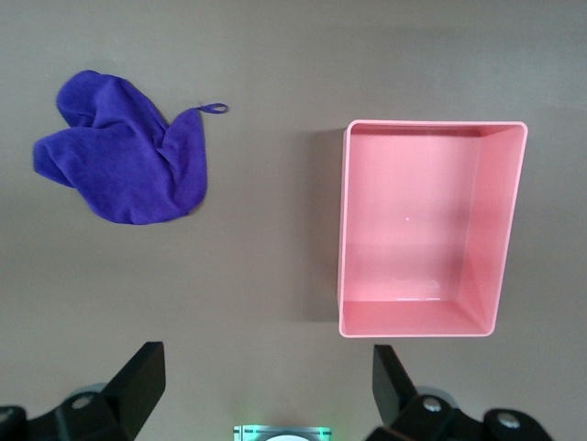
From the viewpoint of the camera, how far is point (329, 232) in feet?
1.978

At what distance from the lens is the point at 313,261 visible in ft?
2.021

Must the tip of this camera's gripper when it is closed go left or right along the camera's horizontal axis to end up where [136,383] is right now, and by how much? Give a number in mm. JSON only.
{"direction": "left", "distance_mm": 45}

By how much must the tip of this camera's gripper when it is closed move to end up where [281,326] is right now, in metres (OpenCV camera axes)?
(-0.016, 0.132, 0.486)

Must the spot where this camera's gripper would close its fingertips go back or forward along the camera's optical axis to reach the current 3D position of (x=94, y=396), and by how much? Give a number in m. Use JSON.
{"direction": "back", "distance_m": 0.056}

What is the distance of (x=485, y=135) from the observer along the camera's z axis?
556 millimetres

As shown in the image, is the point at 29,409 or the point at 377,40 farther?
the point at 29,409

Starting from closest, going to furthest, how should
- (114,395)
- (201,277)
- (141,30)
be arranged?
(114,395) → (141,30) → (201,277)

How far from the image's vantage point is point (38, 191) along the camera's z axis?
1.905 feet

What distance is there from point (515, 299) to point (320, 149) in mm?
446

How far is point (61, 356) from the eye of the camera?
0.659 m

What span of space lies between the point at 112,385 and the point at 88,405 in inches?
0.45

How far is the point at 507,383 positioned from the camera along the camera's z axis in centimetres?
68.7

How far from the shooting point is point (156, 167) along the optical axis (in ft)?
1.847

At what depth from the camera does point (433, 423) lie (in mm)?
96

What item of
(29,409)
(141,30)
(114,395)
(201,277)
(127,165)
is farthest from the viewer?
(29,409)

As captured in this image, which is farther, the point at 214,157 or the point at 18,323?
the point at 18,323

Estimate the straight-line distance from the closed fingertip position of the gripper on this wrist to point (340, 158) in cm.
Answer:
44.5

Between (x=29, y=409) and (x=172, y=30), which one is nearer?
(x=172, y=30)

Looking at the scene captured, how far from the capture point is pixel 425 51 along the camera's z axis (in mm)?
531

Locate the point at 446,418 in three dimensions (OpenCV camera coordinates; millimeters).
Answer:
(42, 55, 98)

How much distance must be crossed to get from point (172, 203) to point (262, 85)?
234 mm

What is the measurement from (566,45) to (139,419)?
70.2 centimetres

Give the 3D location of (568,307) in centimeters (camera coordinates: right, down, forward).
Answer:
(50.0, 15.6, 64.5)

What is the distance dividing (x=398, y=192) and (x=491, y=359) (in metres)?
0.383

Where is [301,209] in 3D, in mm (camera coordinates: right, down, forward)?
(9, -21, 592)

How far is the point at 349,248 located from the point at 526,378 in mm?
448
